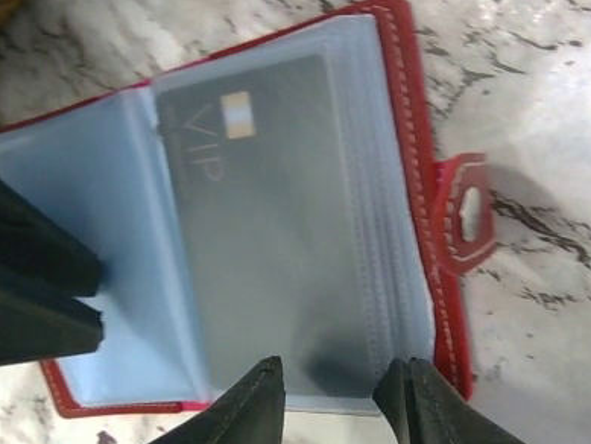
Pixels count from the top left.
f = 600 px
The grey credit card — how long is it, in centimeters? Leave out the unit.
Answer:
8.8
